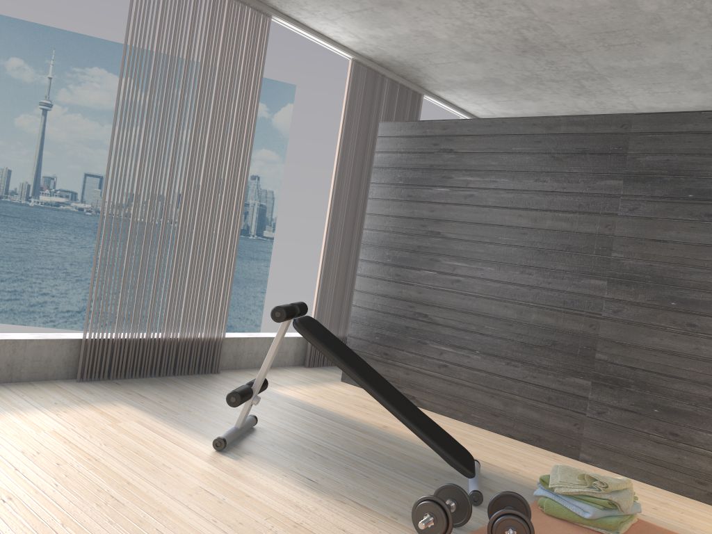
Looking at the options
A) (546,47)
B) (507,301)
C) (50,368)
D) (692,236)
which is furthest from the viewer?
(546,47)

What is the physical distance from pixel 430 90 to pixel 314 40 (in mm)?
1510

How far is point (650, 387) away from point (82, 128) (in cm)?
3217

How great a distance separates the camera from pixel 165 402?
12.2 feet

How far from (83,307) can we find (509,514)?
32427 millimetres

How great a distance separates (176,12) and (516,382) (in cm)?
332

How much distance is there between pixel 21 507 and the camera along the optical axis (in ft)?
7.09

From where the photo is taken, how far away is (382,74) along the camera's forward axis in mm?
5678

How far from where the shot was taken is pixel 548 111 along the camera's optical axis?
20.5 ft

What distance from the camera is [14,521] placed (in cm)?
206

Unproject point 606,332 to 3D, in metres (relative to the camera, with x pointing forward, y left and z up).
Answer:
(3.73, -1.52, -0.40)

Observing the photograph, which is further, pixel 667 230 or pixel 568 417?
pixel 568 417

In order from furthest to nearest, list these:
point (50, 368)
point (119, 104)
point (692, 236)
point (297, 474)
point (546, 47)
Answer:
1. point (119, 104)
2. point (546, 47)
3. point (50, 368)
4. point (692, 236)
5. point (297, 474)

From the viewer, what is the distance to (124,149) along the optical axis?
154 inches

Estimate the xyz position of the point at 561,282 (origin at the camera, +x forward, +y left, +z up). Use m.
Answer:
(3.93, -1.31, -0.10)

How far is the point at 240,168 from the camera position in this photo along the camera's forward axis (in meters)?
4.63

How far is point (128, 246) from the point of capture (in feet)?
13.2

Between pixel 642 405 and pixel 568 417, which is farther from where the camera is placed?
pixel 568 417

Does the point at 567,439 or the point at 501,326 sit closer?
the point at 567,439

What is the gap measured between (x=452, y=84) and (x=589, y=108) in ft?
4.42

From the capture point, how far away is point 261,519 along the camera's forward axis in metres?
2.35

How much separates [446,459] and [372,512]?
1.62 ft

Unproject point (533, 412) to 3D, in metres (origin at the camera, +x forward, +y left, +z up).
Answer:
(3.98, -1.15, -0.94)
